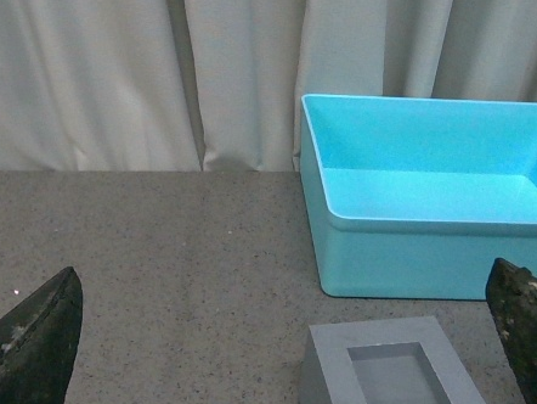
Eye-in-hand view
**Give me the side offset to the box @ x=391, y=400, measured from the fingertips.**
8.8cm to the right

**Homework: in the wrist camera image, how far above or below the gripper axis is the box @ x=391, y=400?**
19.3cm down

